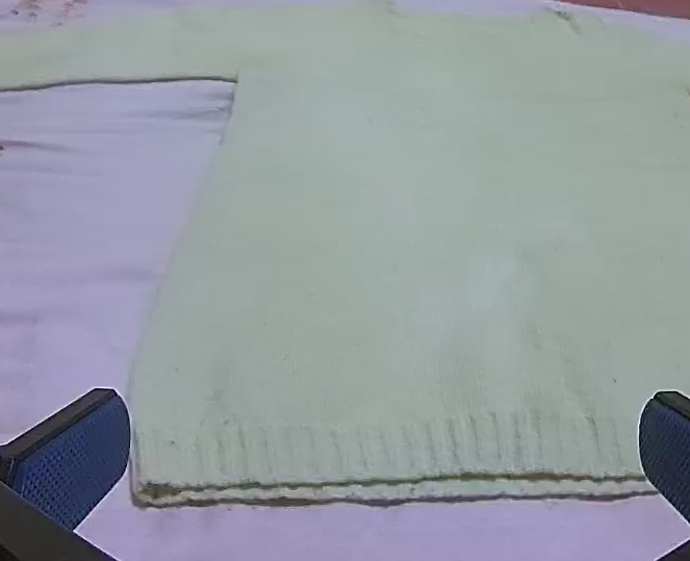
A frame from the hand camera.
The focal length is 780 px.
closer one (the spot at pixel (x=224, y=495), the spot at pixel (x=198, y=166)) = The spot at pixel (x=224, y=495).
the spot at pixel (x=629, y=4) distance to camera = 1728 millimetres.
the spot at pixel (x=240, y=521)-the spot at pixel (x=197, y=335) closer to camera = The spot at pixel (x=240, y=521).
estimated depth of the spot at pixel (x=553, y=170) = 487 millimetres.
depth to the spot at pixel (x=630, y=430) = 309 millimetres.
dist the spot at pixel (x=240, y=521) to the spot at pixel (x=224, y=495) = 12 millimetres.
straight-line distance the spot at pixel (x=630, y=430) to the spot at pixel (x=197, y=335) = 194 millimetres.
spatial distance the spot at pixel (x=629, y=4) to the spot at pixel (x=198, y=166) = 1592 millimetres.
